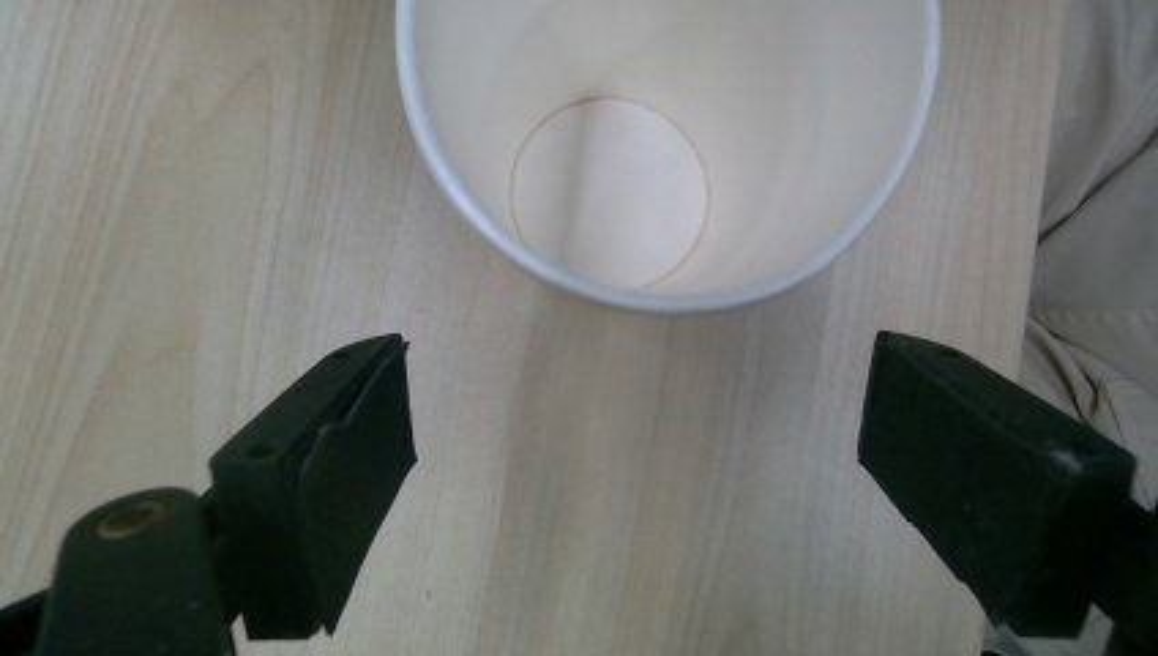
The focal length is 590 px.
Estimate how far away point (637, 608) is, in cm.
16.7
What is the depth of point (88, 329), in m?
0.16
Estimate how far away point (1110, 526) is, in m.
0.06
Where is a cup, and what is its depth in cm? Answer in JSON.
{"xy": [665, 140], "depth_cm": 17.5}
